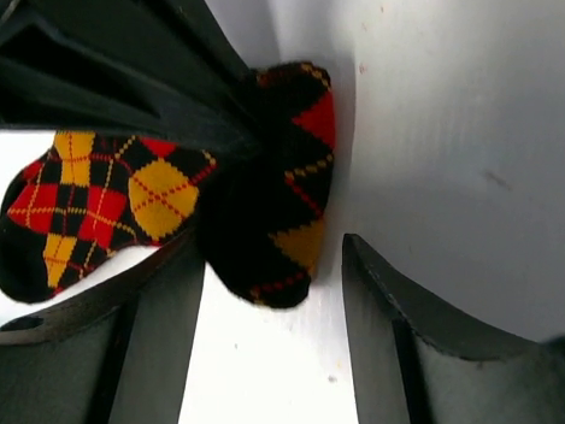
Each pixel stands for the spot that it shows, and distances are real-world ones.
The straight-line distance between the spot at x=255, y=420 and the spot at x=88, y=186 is 14.5 centimetres.
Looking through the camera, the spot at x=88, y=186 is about 25.2 centimetres away.
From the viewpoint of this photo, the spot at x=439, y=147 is 12.8 centimetres away.
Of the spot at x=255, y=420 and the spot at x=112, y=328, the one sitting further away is the spot at x=255, y=420.
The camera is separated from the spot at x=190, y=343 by 13.6 centimetres.
